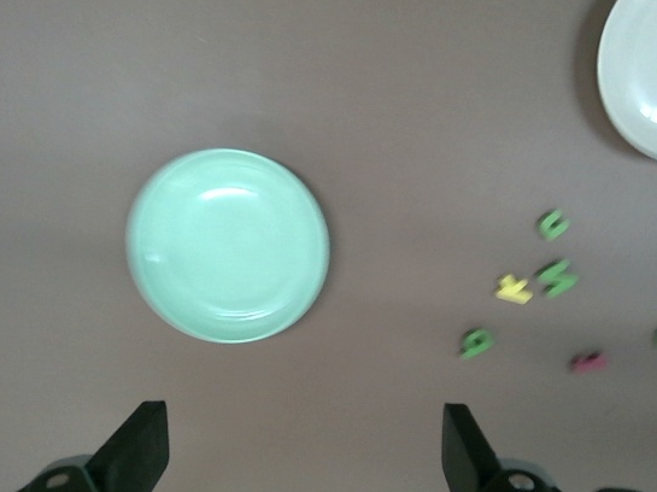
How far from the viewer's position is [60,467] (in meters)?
0.11

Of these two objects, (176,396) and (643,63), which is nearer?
(643,63)

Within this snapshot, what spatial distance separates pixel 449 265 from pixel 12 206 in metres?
0.47

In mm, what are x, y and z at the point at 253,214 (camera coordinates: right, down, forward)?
(-78, -33, 491)

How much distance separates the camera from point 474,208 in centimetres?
48.9

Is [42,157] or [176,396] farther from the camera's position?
[176,396]

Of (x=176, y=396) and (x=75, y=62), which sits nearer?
(x=75, y=62)

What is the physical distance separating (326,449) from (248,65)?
0.43 m

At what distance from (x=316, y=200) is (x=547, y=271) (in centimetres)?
25.7

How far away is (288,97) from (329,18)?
0.281 ft

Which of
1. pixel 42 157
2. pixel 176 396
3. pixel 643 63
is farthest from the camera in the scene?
pixel 176 396

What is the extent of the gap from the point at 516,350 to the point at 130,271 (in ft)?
1.42

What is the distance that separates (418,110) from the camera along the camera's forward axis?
1.559 feet

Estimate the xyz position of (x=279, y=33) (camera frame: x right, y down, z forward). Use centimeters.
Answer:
(-4.9, -21.2, 46.7)

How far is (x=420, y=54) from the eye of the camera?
467 millimetres

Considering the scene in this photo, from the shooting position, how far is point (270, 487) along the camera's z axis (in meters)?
0.55

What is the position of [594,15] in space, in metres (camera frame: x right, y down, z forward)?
(0.263, -0.228, 0.457)

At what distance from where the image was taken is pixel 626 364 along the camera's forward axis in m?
0.51

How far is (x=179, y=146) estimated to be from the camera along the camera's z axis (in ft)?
1.60

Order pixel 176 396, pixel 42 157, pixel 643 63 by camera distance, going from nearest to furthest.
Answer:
1. pixel 643 63
2. pixel 42 157
3. pixel 176 396

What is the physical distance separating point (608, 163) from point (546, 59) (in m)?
0.12

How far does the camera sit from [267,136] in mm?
483

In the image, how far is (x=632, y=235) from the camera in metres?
0.49
